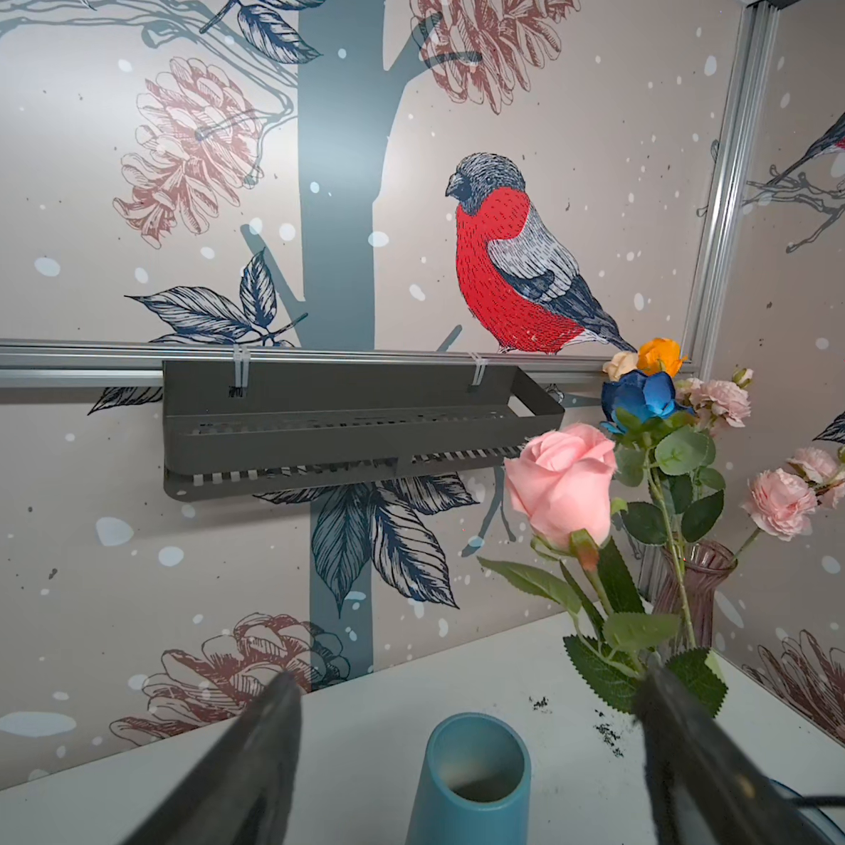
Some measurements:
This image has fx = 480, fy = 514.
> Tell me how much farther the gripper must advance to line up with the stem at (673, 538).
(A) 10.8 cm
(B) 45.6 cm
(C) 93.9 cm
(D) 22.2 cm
(D) 22.2 cm
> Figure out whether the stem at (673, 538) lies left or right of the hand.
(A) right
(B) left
(A) right
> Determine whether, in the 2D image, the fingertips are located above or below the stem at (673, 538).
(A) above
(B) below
(B) below
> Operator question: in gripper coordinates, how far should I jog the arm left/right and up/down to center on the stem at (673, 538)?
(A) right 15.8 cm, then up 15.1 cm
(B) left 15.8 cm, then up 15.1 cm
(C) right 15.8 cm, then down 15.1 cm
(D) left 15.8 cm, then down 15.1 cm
(C) right 15.8 cm, then down 15.1 cm
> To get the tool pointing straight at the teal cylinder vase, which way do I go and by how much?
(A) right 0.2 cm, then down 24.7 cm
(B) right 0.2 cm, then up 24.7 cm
(A) right 0.2 cm, then down 24.7 cm
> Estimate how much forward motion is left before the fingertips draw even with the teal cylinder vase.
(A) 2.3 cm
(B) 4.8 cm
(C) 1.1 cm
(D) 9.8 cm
(D) 9.8 cm
